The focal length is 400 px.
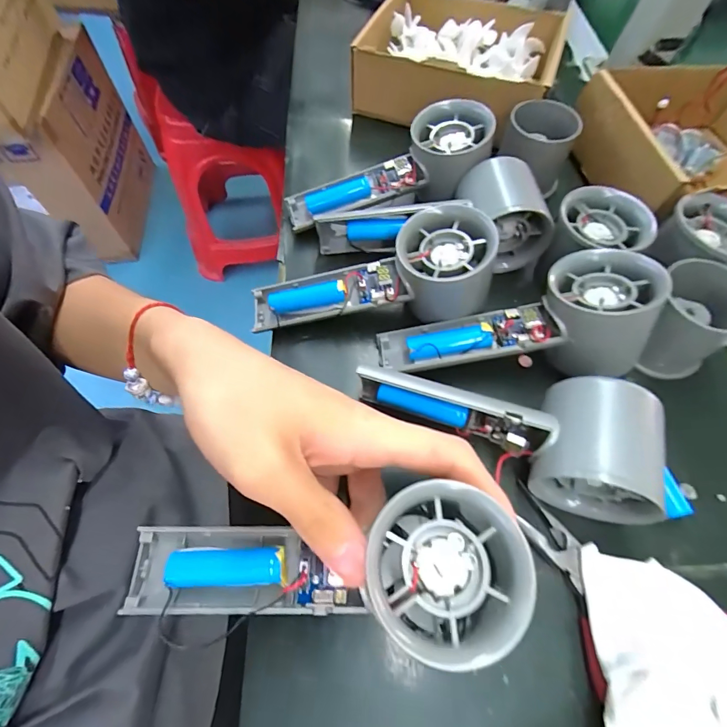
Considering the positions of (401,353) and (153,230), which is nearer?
(401,353)

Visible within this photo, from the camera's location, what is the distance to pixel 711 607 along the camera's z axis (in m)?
0.184

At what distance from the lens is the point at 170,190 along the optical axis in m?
1.422

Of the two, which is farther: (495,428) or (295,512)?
(495,428)

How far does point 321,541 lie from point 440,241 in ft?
0.594

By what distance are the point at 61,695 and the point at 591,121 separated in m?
0.570

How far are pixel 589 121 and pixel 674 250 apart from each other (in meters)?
0.160

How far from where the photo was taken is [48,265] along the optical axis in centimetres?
25.6

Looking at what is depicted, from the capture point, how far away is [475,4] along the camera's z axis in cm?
34.9

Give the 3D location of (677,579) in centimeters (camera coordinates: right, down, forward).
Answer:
(14.7, 10.1, 18.7)

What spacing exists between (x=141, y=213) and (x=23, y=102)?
0.364 meters

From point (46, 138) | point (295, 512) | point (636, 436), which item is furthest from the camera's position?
point (46, 138)

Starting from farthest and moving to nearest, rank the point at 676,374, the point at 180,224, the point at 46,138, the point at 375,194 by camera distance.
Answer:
the point at 180,224
the point at 46,138
the point at 375,194
the point at 676,374

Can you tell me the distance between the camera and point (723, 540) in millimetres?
215

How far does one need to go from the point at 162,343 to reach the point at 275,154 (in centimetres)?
80.8

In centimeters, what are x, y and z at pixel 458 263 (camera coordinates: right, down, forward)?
(5.5, -5.8, 23.3)

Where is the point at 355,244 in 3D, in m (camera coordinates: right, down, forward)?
(-0.006, -0.087, 0.293)

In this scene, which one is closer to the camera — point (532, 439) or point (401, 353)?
point (532, 439)

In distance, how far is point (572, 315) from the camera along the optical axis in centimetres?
21.6

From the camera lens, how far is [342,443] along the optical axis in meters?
0.160

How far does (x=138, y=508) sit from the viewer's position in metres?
0.309

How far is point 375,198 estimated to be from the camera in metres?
0.301
